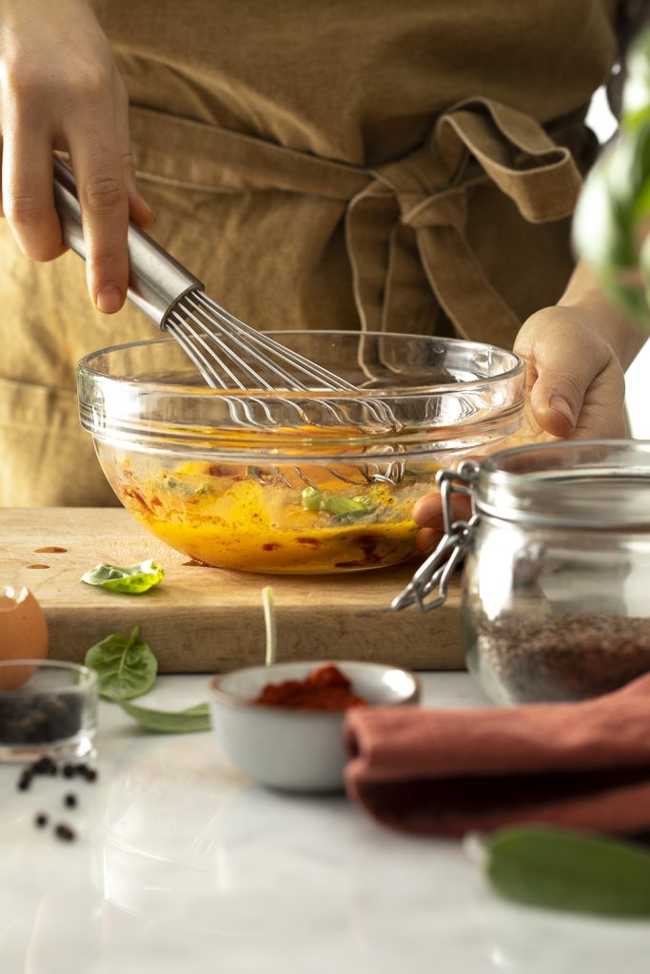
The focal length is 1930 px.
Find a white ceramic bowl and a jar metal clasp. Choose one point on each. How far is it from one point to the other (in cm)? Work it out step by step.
White ceramic bowl: pixel (295, 731), depth ≈ 71.5 cm
Jar metal clasp: pixel (447, 543), depth ≈ 81.4 cm
Difference in the image plane ≈ 9.1 cm
Depth difference = 81.4 - 71.5 = 9.9 cm
Straight-line distance = √(difference in the image plane² + depth difference²) = √(9.1² + 9.9²) = 13.4 cm
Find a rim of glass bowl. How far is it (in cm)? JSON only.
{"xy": [303, 442], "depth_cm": 90.1}
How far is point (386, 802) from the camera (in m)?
0.697
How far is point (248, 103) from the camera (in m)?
1.131
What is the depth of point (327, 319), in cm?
118.8
